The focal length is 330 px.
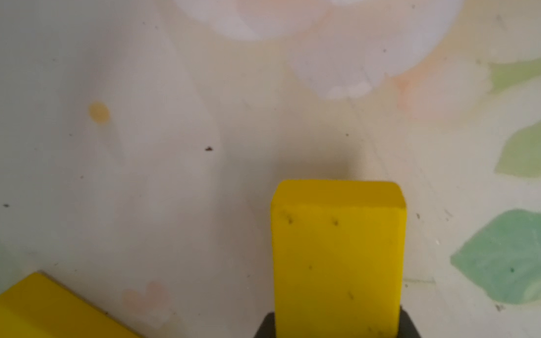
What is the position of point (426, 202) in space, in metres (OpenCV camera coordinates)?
(0.047, 0.010, 0.093)

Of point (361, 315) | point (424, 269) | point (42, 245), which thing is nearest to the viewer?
point (361, 315)

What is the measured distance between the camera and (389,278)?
0.243 feet

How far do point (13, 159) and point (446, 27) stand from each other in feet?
0.45

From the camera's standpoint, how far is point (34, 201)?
125 millimetres

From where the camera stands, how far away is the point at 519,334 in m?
0.10

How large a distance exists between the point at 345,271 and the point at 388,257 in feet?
0.03

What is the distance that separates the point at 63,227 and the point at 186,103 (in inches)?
2.31

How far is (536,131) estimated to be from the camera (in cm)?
8.0

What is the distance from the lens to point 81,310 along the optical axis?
126mm

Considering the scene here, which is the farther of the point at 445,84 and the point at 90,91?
the point at 90,91

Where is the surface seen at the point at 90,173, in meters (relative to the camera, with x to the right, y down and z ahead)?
(-0.054, 0.001, 0.117)

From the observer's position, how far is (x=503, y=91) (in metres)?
0.08

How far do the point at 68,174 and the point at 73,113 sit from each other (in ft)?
0.06

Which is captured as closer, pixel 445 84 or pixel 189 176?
pixel 445 84

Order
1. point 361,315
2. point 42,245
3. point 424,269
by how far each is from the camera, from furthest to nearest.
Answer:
point 42,245
point 424,269
point 361,315

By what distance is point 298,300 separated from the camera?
8.1cm

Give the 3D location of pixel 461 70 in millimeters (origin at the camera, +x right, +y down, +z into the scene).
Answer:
(52, -26, 81)

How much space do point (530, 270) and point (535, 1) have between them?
0.07 m

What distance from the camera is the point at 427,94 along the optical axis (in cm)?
8.5

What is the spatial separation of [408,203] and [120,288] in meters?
0.10

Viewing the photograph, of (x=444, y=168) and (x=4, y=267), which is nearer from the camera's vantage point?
(x=444, y=168)

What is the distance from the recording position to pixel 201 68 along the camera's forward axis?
0.10m
